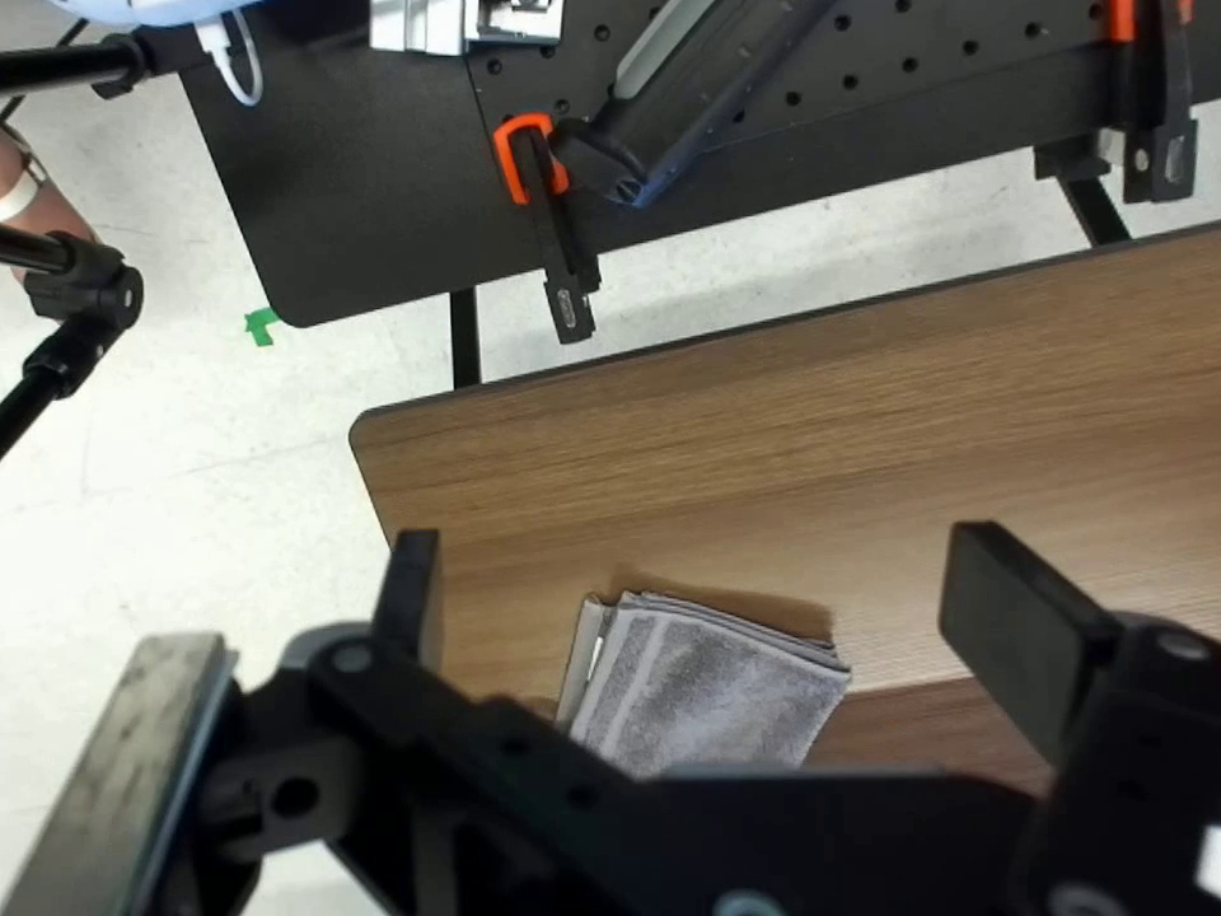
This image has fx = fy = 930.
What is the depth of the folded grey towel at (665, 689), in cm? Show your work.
True size ~ 18.3 cm
Opposite edges: (568, 665), (819, 728)
Size in pixels = sqrt((819 - 568)**2 + (728 - 665)**2) = 259 px
Distance = focal length * true size / size in pixels = 930 * 18.3 / 259 = 65.7 cm
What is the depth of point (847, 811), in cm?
9.1
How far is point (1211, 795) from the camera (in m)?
0.085
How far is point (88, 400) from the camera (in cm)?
143.1
